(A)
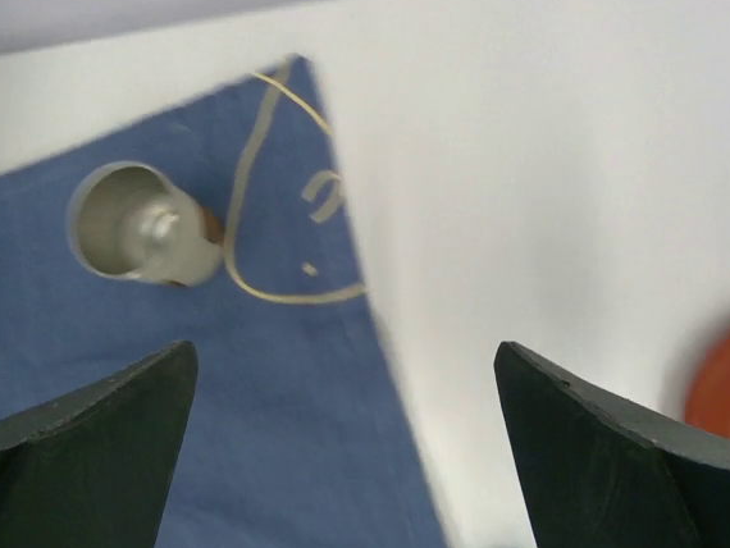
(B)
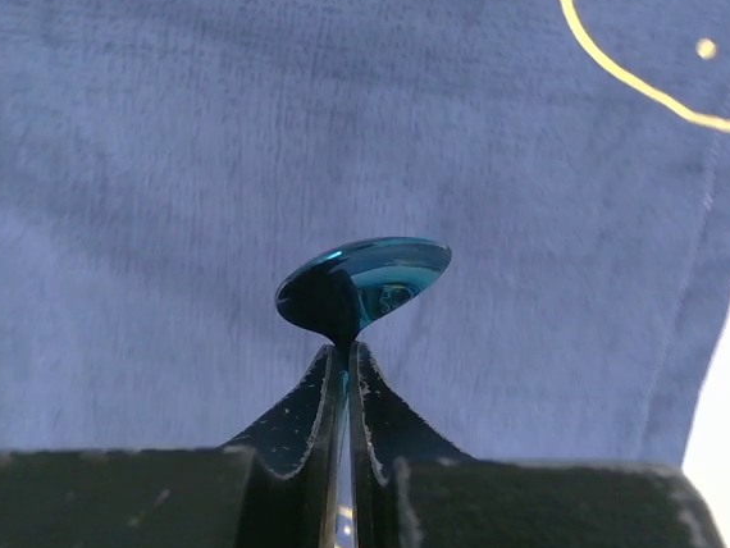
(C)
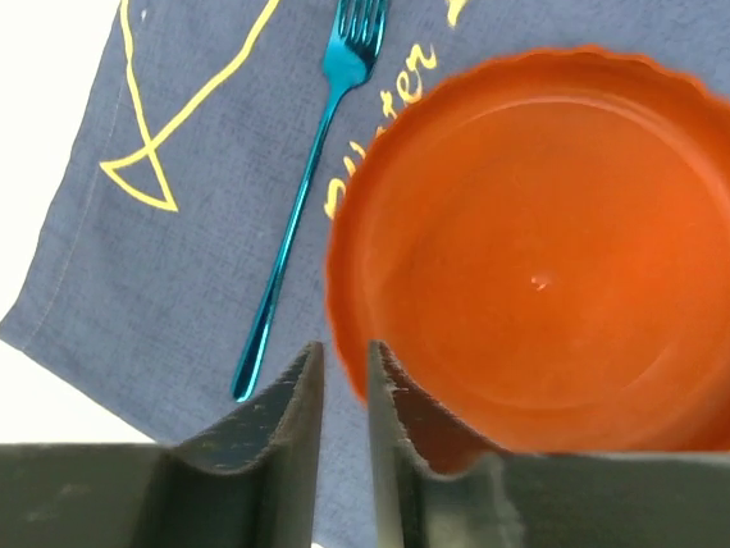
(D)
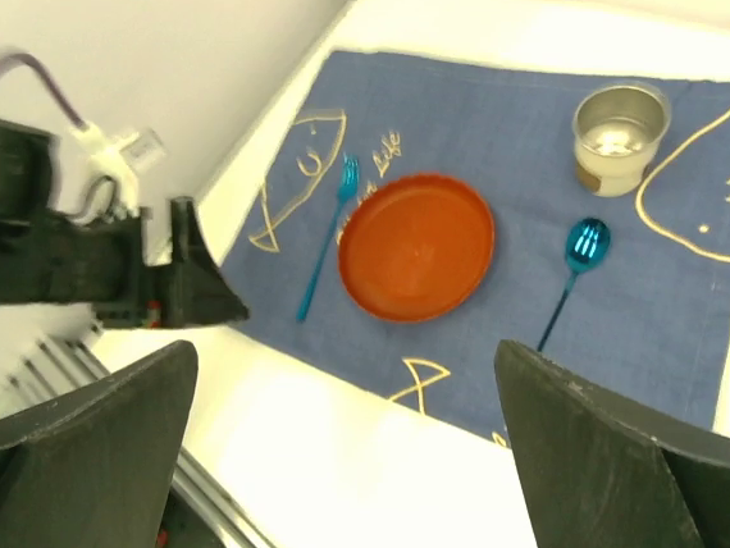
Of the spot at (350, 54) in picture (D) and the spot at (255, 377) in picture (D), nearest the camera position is the spot at (255, 377) in picture (D).
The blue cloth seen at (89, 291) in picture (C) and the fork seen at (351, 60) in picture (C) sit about 17.7 centimeters from each other.
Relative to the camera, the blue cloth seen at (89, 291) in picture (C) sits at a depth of 25.9 centimeters.
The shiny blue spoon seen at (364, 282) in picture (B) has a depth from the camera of 12.1 centimeters.
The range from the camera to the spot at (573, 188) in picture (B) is 20.5 centimeters.
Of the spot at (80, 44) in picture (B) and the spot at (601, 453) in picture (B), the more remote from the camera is the spot at (601, 453) in picture (B).
